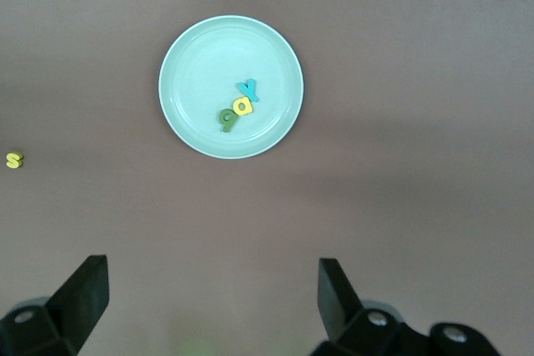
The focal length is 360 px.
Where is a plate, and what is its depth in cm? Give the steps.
Position in the image: (226, 51)
Opposite edges: (159, 87), (303, 87)
Size in the image = 303 - 159 = 144 px
Physical size ≈ 19.8 cm
Distance from the camera = focal length × physical size / size in the image = 360 × 19.8 / 144 = 49.5 cm
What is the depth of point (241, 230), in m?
0.58
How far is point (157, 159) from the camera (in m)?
0.55
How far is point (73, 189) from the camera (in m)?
0.57
